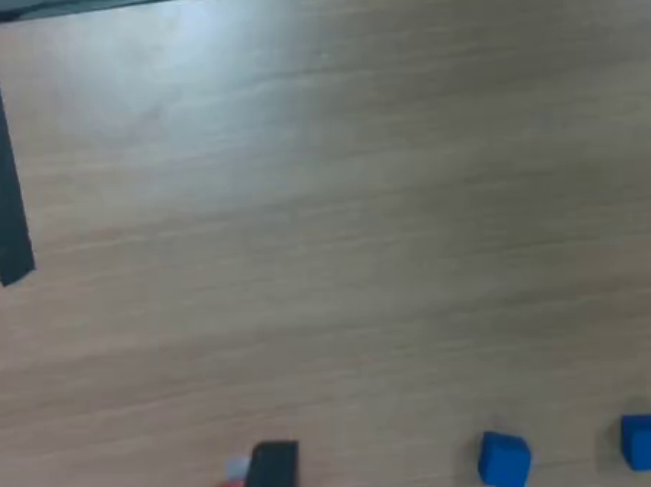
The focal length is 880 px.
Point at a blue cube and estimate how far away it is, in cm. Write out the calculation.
Position in the image: (505, 461)
Endpoints: (480, 457), (530, 466)
Apparent span = sqrt((530 - 480)^2 + (466 - 457)^2) = 51 px
True span: about 3.1 cm
Depth = focal length * true span / apparent span = 880 * 3.1 / 51 = 53.5 cm
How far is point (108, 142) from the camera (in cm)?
54.4
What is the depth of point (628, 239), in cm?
56.3
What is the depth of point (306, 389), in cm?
56.5
